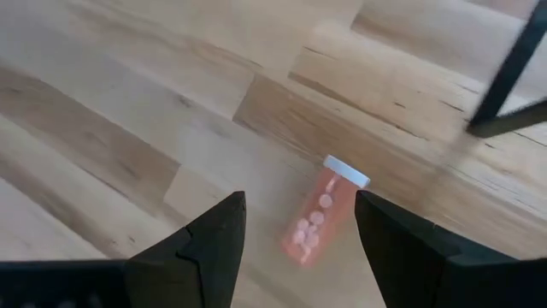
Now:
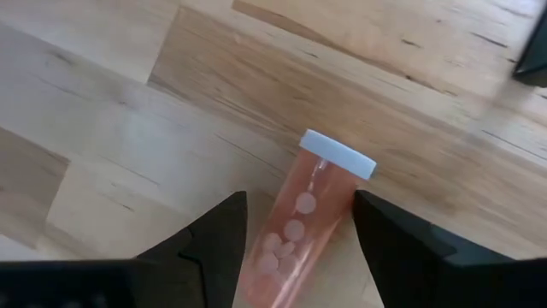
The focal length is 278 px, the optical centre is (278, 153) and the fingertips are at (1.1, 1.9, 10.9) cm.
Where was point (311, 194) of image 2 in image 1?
[329, 195]
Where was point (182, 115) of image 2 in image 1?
[253, 141]
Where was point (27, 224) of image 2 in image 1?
[150, 200]
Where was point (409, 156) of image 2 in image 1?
[397, 177]
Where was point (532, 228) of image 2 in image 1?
[476, 231]
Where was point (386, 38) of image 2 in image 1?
[385, 101]
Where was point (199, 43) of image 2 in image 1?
[266, 97]
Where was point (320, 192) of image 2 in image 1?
[335, 194]
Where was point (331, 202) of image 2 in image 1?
[342, 201]
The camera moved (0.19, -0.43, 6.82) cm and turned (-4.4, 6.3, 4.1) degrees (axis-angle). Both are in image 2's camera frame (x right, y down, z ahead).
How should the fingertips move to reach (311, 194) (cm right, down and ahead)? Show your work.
Same point in image 1: (329, 195)
Lens distortion: small
Corrected for the turn = (329, 195) rotated by (4.4, -6.3, -4.1) degrees = (300, 170)
Shift in y = 170 - 194 = -24 px
Pixels from centre = 170 - 153 = 17 px
Depth = (focal length × move down - pixels from centre × move ahead) / shift = (278 × (-0.43) - 17 × 6.82) / (-24) = (-119.54 - 115.94) / (-24) = -235.48 / (-24) = 9.8 cm
Right of the camera = (x - centre x) × depth / focal length = (311 - 278) × 9.8 / 278 = 1.2 cm
Down from the camera = (y - centre y) × depth / focal length = (194 - 153) × 9.8 / 278 = 1.4 cm
Offset = (right, down, depth) - fingertips = (1.2, 1.4, 9.8) - (1.1, 1.9, 10.9) = (0.1, -0.5, -1.1) cm
Between the fingers? yes
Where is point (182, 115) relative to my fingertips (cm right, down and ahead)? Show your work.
Same point in image 1: (253, 141)
Lens distortion: small
Corrected for the turn = (253, 141) rotated by (4.4, -6.3, -4.1) degrees = (220, 122)
Shift in x = 220 - 182 = 38 px
Pixels from centre = 220 - 278 = -58 px
Depth = (focal length × move right - pixels from centre × move ahead) / shift = (278 × 0.19 - (-58) × 6.82) / 38 = (52.82 - (-395.56)) / 38 = 448.38 / 38 = 11.8 cm
Right of the camera = (x - centre x) × depth / focal length = (182 - 278) × 11.8 / 278 = -4.1 cm
Down from the camera = (y - centre y) × depth / focal length = (115 - 153) × 11.8 / 278 = -1.6 cm
Offset = (right, down, depth) - fingertips = (-4.1, -1.6, 11.8) - (1.1, 1.9, 10.9) = (-5.2, -3.5, 0.9) cm
Between the fingers? no
